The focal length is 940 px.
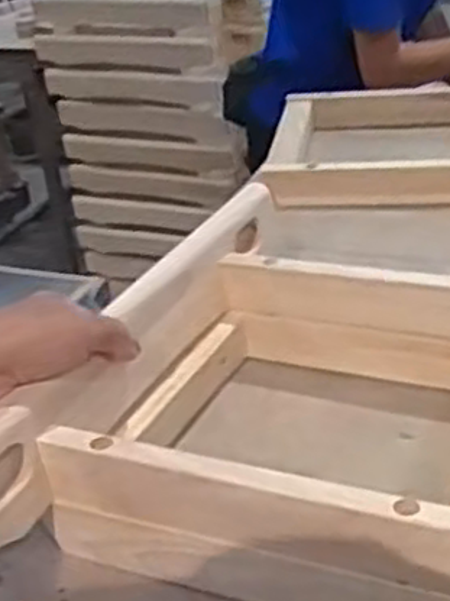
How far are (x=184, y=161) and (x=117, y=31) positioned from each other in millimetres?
355

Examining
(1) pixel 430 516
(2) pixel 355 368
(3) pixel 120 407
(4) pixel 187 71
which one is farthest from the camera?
(4) pixel 187 71

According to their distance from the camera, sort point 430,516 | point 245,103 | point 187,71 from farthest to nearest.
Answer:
point 187,71 > point 245,103 > point 430,516

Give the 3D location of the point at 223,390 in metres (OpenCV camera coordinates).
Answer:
(-0.001, 0.074, 0.775)

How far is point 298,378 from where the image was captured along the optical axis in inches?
31.50

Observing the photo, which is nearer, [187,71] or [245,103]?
[245,103]

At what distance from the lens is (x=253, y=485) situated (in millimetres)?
531

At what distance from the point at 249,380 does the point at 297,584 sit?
0.291m

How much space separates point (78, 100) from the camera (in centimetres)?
246.8

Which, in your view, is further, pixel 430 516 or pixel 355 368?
pixel 355 368

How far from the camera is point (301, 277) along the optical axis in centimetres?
77.3

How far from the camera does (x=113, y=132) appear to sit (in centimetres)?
248.5

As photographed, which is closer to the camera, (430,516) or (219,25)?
(430,516)

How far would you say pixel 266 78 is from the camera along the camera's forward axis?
1.715 m

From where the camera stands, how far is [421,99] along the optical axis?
1.314m

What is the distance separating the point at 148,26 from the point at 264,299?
165.8cm

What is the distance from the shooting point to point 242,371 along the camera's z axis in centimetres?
81.8

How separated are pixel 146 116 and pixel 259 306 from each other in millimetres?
1719

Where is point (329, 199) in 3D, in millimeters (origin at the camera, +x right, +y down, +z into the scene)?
(120, -116, 1096)

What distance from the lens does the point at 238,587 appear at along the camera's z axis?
0.561m

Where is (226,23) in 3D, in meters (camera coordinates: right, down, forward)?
(0.004, -0.722, 2.531)

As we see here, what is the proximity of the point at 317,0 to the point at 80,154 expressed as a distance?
107.9 cm

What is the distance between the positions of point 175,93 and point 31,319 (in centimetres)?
186.2
